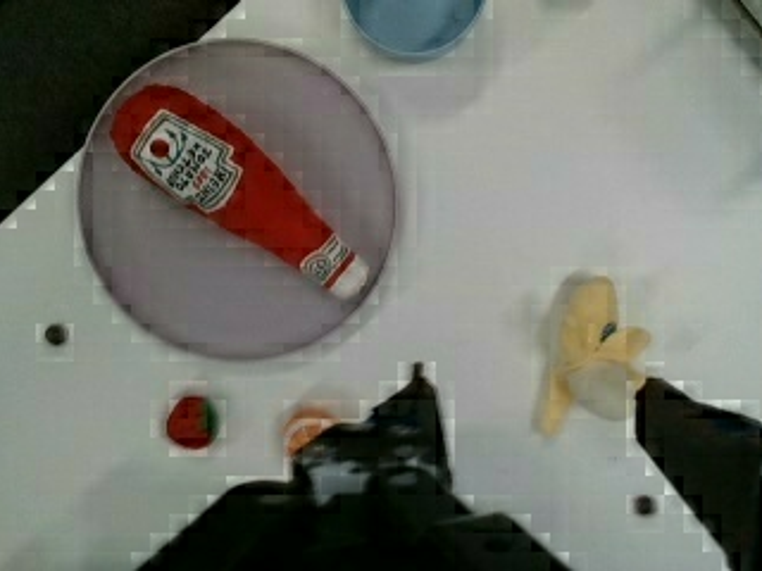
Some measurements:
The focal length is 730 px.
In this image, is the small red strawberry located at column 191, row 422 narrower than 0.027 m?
Nope.
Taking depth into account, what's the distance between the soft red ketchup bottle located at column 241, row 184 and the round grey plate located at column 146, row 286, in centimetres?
12.1 cm.
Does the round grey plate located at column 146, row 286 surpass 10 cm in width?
Yep.
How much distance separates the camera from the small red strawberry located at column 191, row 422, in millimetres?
578 mm.
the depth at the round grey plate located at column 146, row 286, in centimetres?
58.3 cm.
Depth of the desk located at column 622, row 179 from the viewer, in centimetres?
60.4 cm.
